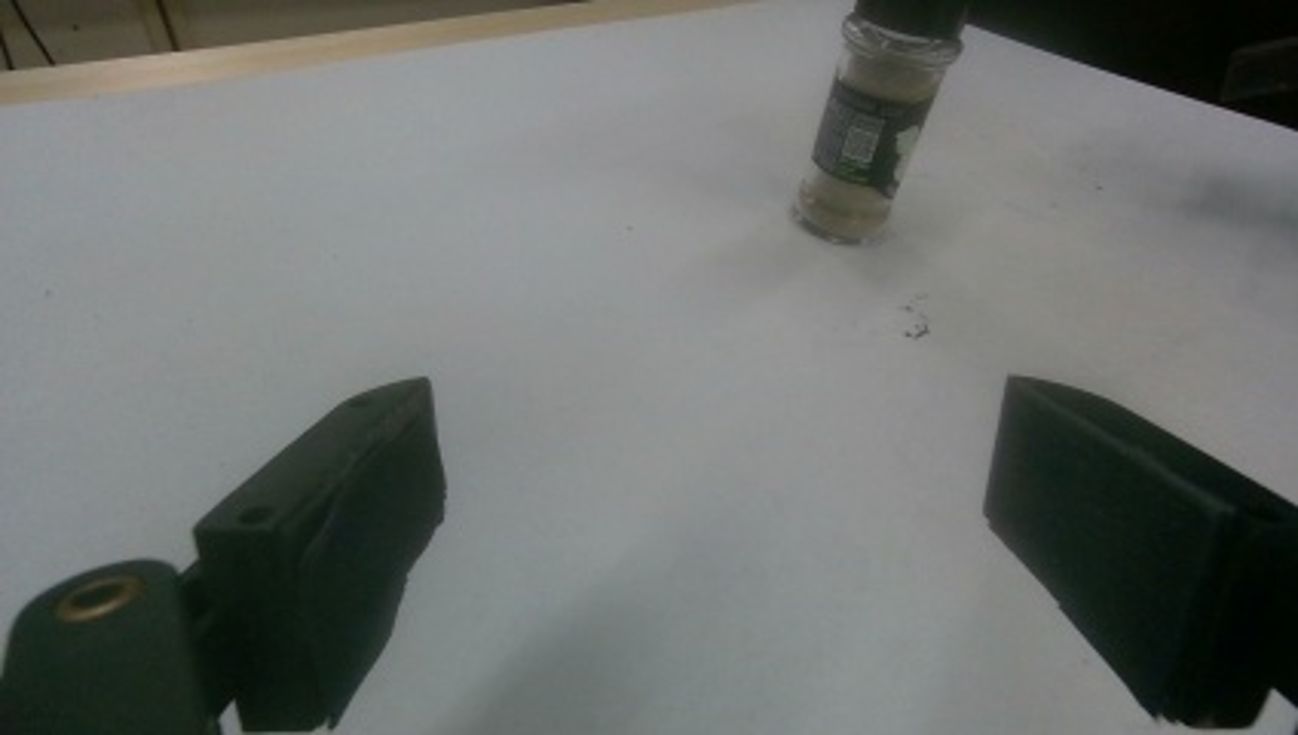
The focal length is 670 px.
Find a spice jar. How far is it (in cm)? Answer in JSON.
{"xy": [904, 50], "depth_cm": 22.0}
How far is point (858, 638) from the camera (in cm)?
15.0
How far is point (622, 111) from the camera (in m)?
0.345
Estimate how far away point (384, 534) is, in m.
0.072
